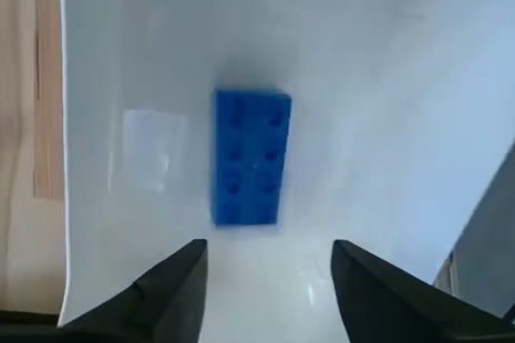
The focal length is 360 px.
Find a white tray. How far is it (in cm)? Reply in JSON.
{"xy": [418, 126], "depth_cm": 18.7}
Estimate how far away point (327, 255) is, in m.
0.23
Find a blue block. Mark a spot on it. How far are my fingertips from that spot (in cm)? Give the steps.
Where the fingertips would meet: pixel (276, 258), depth ≈ 11.0 cm
Blue block: pixel (250, 157), depth ≈ 17.0 cm
Ahead = object depth - fingertip depth = 17.0 - 11.0 = 6.0 cm
Right of the fingertips ≈ -0.6 cm
Down from the fingertips ≈ -3.7 cm
Total distance = sqrt(ahead^2 + right^2 + down^2) = sqrt(6.0^2 + (-0.6)^2 + (-3.7)^2) = 7.1 cm
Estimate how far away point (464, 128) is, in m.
0.19
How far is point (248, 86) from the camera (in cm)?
17.0
